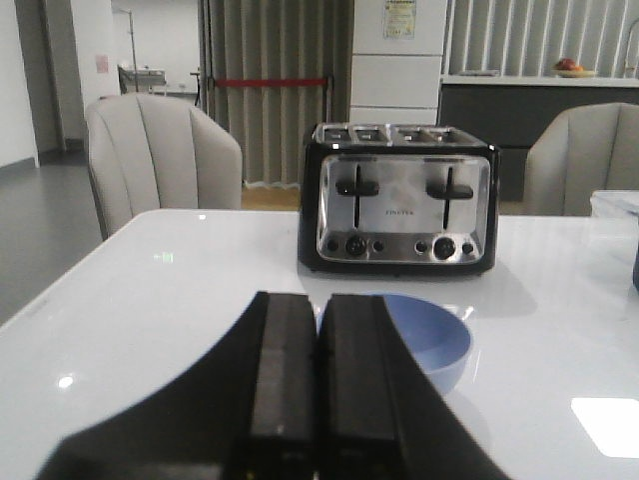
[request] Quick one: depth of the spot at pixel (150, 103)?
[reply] 1.58 meters
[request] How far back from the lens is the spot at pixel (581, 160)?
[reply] 1.62 meters
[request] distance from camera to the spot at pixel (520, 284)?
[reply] 0.65 meters
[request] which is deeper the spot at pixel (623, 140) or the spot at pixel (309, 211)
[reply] the spot at pixel (623, 140)
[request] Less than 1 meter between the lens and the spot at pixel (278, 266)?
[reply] yep
